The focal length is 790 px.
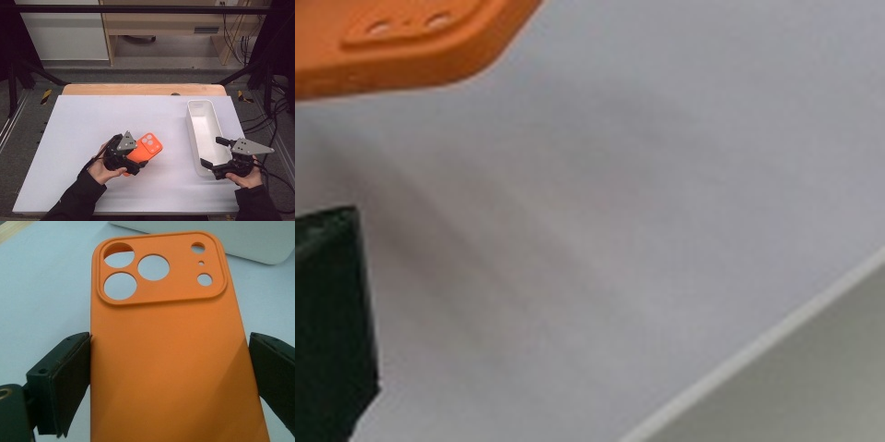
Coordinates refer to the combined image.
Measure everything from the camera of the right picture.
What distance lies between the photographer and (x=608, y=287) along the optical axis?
285 mm

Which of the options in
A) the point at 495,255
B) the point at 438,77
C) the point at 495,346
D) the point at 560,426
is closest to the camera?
the point at 438,77

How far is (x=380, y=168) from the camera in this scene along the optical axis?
1.165 ft

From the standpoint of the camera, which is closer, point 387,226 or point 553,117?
point 387,226

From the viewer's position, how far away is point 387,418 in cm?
25.3

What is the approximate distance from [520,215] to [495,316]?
0.178 feet

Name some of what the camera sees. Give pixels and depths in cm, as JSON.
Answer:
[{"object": "sheet", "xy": [640, 165], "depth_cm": 34.0}, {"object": "case", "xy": [369, 19], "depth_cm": 23.5}]

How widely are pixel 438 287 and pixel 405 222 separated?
1.68 inches

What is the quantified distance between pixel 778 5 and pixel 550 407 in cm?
29.6

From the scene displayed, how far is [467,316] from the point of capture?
28.2cm

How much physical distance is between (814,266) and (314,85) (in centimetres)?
17.7

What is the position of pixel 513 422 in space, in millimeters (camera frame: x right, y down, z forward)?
(-22, 61, 246)

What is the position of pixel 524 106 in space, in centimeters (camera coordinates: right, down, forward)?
(-3.0, -5.5, 38.3)

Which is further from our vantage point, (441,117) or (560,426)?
(441,117)

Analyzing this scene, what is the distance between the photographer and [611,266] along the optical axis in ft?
0.963

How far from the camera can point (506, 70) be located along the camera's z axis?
1.350 ft

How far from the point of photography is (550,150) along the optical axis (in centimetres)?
35.3

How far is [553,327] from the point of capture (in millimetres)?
274
